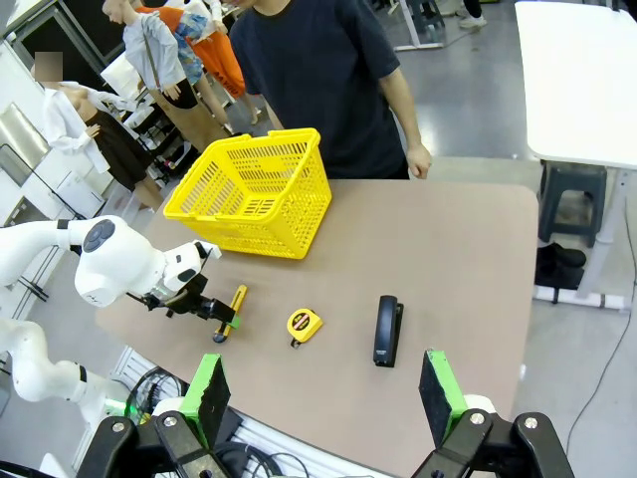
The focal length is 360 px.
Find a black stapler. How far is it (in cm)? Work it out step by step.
Pixel: (386, 331)
Opposite edges: (382, 366), (392, 295)
Size in pixels = √((392 - 382)² + (366 - 295)²) = 72 px
Actual size ≈ 12.0 cm
Depth = focal length · actual size / size in pixels = 360 · 12.0 / 72 = 60.0 cm
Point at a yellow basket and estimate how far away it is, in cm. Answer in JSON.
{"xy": [255, 195], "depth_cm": 100.2}
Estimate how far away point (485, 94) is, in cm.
229.7
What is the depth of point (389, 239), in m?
0.736
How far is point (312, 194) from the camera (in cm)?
77.7
